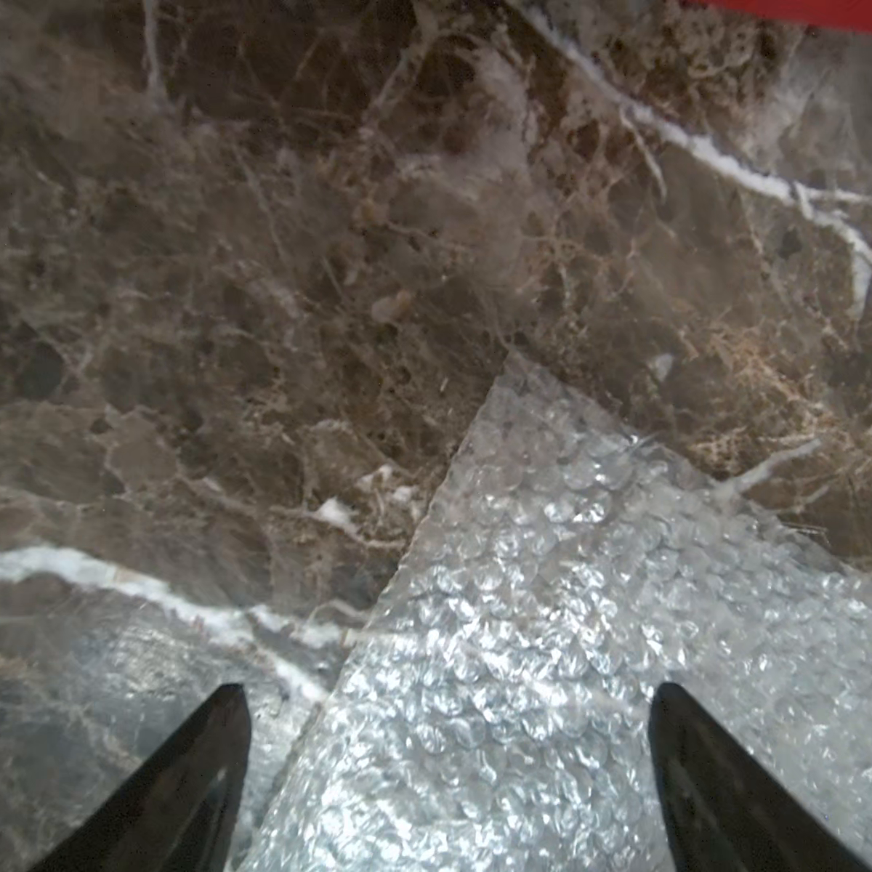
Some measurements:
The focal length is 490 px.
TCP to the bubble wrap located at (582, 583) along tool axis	5.4cm
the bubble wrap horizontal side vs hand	right
